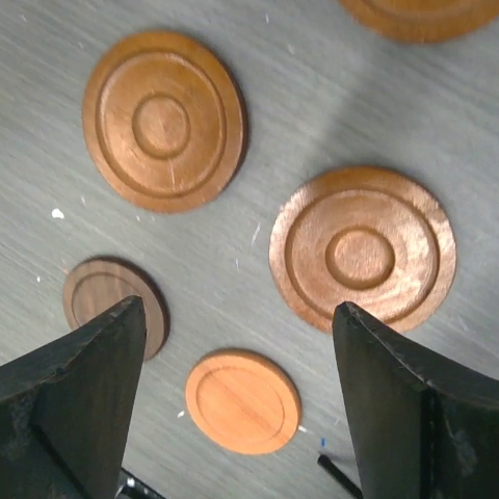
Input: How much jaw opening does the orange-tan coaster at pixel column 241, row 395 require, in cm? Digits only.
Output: 8.8
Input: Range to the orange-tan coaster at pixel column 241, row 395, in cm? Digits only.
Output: 33.3
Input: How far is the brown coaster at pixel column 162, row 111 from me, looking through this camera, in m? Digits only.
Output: 0.277
